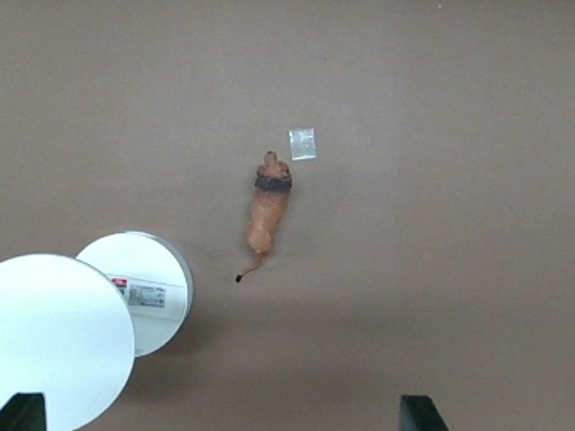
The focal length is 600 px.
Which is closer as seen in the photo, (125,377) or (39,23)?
(125,377)

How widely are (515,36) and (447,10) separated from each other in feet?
0.24

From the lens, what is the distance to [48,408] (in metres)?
0.38

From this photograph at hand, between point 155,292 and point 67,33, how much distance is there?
0.27m

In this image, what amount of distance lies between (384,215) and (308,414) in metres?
0.21

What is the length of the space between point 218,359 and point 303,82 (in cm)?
28.8

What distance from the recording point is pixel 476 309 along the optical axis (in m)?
0.61

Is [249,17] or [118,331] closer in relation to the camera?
[118,331]

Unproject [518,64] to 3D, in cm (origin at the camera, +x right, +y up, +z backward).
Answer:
(23.2, 15.3, -60.2)

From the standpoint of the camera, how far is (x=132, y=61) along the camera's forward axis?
0.58m

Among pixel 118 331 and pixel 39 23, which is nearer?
pixel 118 331

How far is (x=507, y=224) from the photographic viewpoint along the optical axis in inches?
23.93

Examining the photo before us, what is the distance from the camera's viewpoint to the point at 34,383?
0.38 meters

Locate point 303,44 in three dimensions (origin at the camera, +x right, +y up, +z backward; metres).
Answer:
(0.016, 0.172, -0.591)

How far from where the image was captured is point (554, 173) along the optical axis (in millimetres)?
608

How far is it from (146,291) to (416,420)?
0.46 m

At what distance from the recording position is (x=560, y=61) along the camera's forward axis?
0.60m

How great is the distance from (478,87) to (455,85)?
0.077ft

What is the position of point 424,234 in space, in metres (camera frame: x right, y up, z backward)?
(0.136, -0.018, -0.605)

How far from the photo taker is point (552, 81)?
1.981ft

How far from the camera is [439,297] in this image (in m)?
0.61
